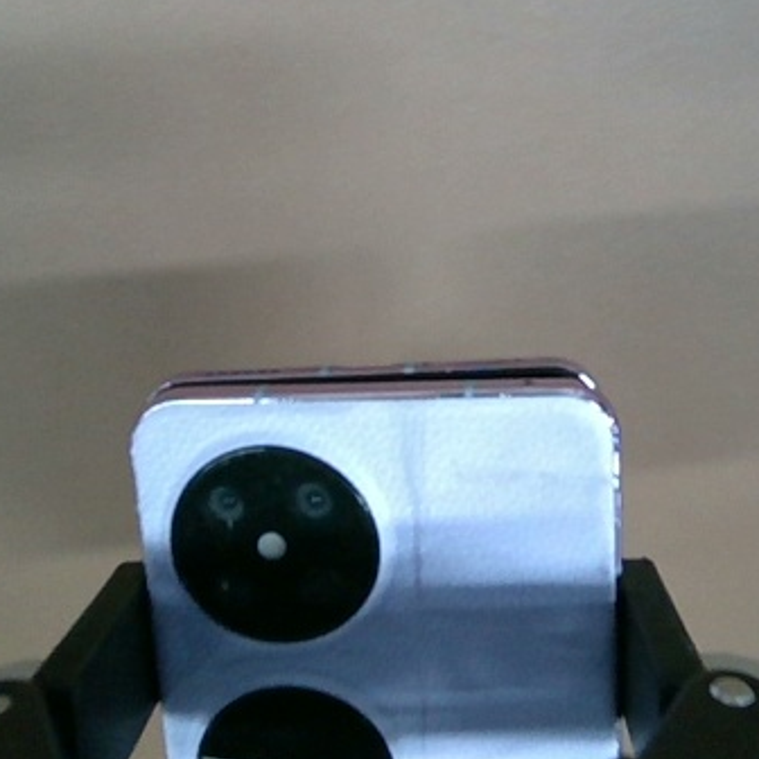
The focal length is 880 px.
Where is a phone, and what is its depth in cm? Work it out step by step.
Pixel: (382, 545)
Edge pixels: (150, 589), (615, 581)
Apparent size = sqrt((615 - 150)**2 + (589 - 581)**2) = 465 px
True size ~ 6.9 cm
Distance = focal length * true size / apparent size = 880 * 6.9 / 465 = 13.1 cm
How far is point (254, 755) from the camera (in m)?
0.13
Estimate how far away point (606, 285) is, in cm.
27.8
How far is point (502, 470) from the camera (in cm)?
12.4
